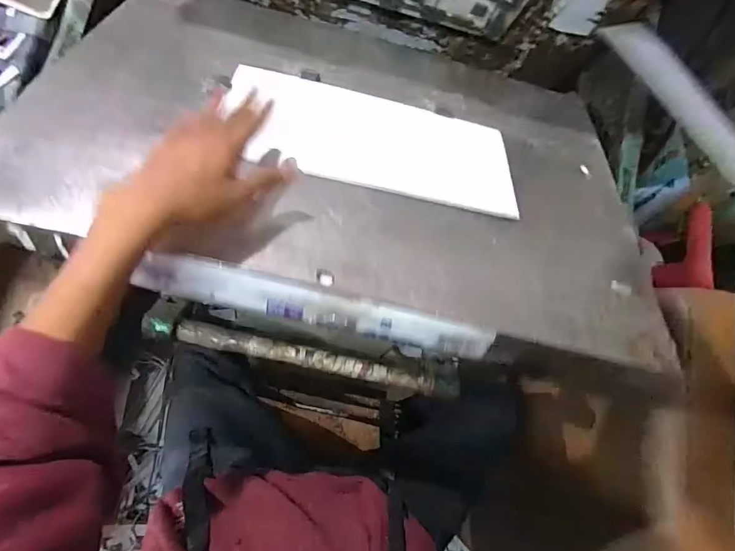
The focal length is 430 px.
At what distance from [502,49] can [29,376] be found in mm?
884

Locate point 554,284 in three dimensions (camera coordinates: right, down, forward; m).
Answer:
(0.193, 0.011, 0.458)

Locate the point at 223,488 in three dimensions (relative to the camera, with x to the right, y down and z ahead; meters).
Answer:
(-0.159, 0.233, 0.441)

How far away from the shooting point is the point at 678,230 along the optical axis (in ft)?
3.57

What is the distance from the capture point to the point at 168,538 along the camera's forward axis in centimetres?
40.3

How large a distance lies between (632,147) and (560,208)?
0.759 ft

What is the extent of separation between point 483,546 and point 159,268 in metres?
1.17

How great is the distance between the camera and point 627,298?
47.3cm

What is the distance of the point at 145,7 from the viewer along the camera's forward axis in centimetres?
61.0

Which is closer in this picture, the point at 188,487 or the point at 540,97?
the point at 188,487

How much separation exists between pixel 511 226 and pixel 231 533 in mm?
437

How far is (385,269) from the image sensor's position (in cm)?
41.4

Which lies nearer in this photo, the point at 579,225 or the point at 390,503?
the point at 390,503

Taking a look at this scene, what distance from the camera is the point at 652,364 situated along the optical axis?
0.42m

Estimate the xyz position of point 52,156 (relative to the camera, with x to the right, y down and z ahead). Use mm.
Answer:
(-305, -114, 401)

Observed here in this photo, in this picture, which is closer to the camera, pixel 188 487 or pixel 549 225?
pixel 188 487

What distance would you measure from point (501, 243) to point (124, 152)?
406 mm

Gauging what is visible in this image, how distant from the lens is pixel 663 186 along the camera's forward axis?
3.923 ft

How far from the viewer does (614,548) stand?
627mm

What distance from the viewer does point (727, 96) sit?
1.15 m

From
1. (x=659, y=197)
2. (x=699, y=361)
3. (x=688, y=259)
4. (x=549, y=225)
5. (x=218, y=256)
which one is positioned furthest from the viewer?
(x=659, y=197)

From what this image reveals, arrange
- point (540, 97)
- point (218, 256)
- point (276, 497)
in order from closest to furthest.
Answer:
point (218, 256) < point (276, 497) < point (540, 97)

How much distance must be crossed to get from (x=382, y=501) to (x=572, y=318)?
0.28m
